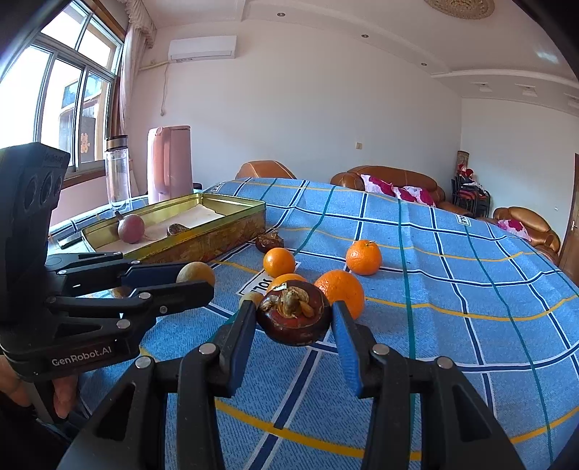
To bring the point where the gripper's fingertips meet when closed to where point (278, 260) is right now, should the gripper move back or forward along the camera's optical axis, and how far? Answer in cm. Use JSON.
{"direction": "forward", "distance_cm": 10.9}

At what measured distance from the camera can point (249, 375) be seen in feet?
0.435

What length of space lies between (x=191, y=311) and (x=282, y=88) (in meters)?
2.794

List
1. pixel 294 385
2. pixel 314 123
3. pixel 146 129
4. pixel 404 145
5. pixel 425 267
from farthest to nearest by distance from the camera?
pixel 404 145 > pixel 314 123 > pixel 146 129 > pixel 425 267 > pixel 294 385

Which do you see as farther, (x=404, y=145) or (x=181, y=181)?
(x=404, y=145)

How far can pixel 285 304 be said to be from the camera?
11.0 cm

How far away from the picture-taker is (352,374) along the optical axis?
71 mm

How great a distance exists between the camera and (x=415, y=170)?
10.039 feet

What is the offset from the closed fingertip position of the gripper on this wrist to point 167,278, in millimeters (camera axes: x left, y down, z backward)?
(93, -14, -15)

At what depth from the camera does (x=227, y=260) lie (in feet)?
0.931

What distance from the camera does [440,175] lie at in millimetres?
3229

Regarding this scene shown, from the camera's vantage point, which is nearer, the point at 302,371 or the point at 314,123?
the point at 302,371

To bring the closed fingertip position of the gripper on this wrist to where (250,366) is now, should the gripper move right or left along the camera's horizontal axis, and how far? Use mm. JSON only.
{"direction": "left", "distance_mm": 31}

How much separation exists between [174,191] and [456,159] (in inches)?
189.37

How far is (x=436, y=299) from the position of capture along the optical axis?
0.689ft

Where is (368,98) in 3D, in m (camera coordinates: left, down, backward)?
(-1.061, -2.101, -2.437)

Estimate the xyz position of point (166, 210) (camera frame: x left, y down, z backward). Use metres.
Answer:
(0.256, -0.078, -0.396)

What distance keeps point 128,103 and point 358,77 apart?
2859 mm

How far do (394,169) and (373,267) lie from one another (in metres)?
3.068

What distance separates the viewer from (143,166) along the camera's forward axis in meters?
2.070

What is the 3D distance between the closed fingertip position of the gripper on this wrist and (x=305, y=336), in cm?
2.6

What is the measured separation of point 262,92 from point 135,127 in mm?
1574

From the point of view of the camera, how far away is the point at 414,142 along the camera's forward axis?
287.3 centimetres

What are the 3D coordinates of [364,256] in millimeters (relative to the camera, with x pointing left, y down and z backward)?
(-85, 9, -255)

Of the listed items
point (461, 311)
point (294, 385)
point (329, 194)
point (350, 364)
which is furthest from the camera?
point (329, 194)

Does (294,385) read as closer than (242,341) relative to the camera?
No

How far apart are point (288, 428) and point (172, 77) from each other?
298.0 cm
